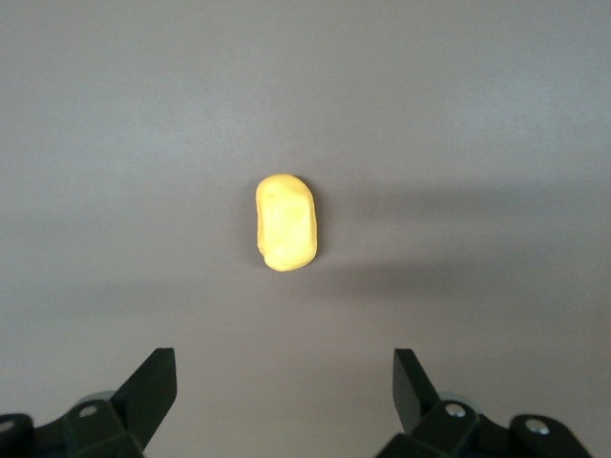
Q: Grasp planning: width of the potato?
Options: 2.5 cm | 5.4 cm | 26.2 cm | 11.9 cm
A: 5.4 cm
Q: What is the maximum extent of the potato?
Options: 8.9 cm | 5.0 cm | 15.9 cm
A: 8.9 cm
